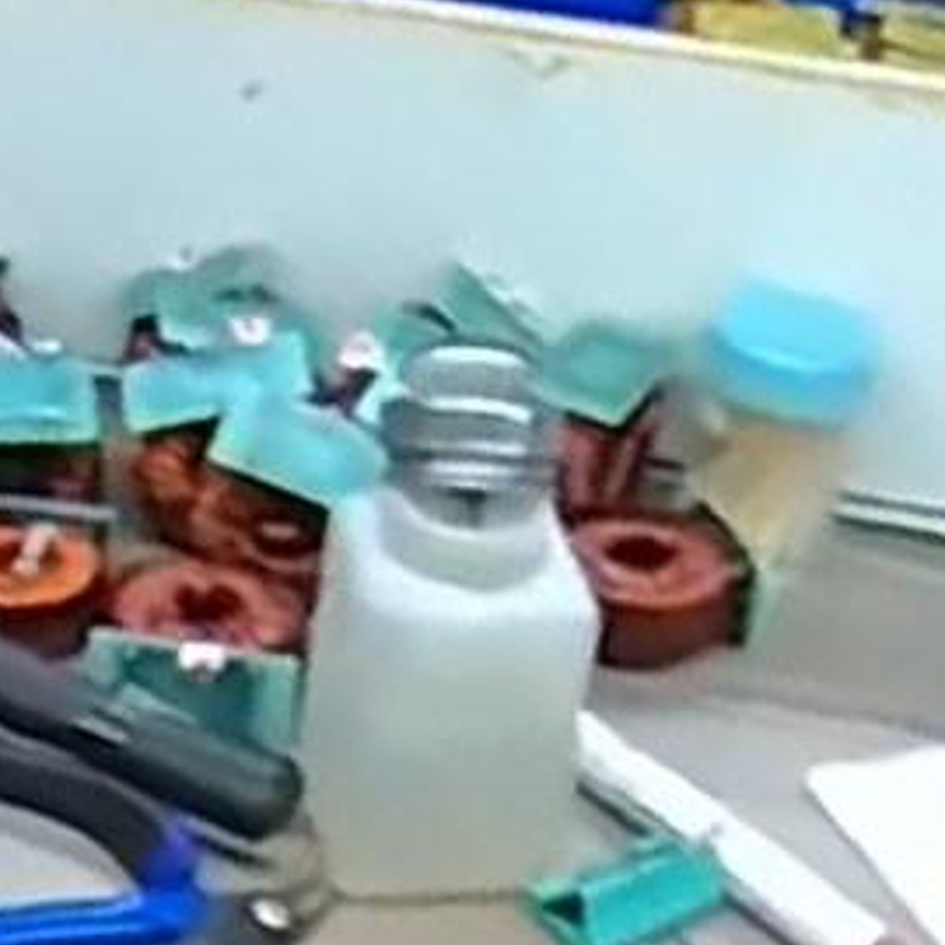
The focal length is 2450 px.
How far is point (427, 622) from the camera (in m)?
0.523
